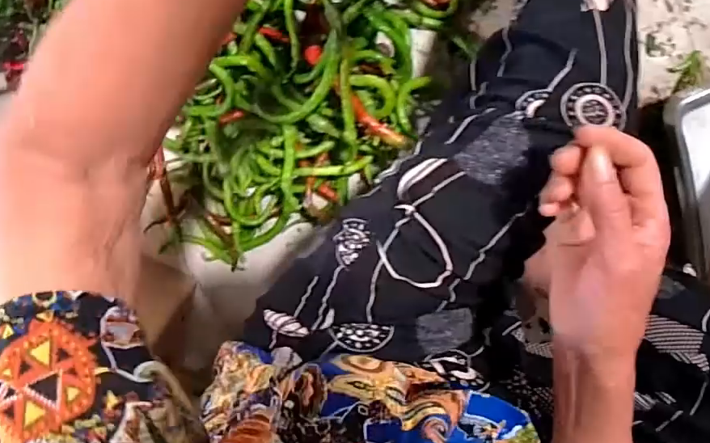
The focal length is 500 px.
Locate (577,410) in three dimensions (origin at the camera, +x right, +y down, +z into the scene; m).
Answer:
(0.148, 0.121, 0.285)

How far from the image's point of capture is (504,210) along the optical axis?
318 millimetres

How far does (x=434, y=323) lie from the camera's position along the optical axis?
1.187 feet

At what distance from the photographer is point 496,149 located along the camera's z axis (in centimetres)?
30.6

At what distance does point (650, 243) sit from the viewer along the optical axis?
0.789ft

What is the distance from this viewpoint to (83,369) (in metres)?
0.15

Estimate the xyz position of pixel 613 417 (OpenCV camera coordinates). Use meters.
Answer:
(0.165, 0.120, 0.263)

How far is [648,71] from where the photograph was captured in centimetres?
52.5

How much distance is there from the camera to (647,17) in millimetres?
492

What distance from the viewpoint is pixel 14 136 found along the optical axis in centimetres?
17.3

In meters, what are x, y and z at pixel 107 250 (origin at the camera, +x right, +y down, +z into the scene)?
(-0.107, 0.012, 0.196)

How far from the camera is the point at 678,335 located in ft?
1.21
